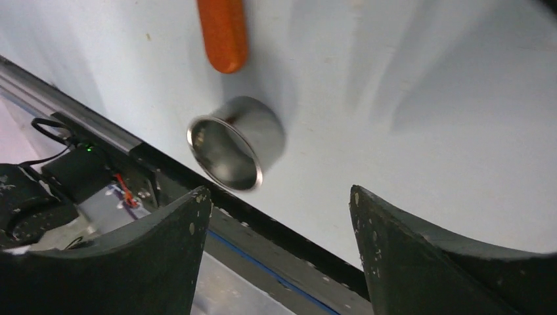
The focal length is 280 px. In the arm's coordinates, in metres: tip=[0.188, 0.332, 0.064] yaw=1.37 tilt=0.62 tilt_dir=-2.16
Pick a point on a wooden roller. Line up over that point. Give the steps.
Wooden roller: pixel (232, 42)
Going straight down, the gripper lands at: (320, 147)
Gap right in the image ~ -0.052 m
Gap up in the image ~ 0.060 m
Image right, in the arm's axes = (cos(yaw), sin(yaw)) = (cos(1.37), sin(1.37)) = (0.199, 0.980)
Image up, in the arm's axes = (-sin(yaw), cos(yaw)) = (-0.980, 0.199)
Move = gap right * image right + gap up * image up = -0.052 * (0.199, 0.980) + 0.060 * (-0.980, 0.199) = (-0.069, -0.039) m
Goal = tip + move = (0.188, 0.332) + (-0.069, -0.039) = (0.119, 0.293) m
Distance to move = sqrt((-0.069)**2 + (-0.039)**2) = 0.079 m
Lined up before the move (within 0.02 m)? 0.079 >= 0.02, so no
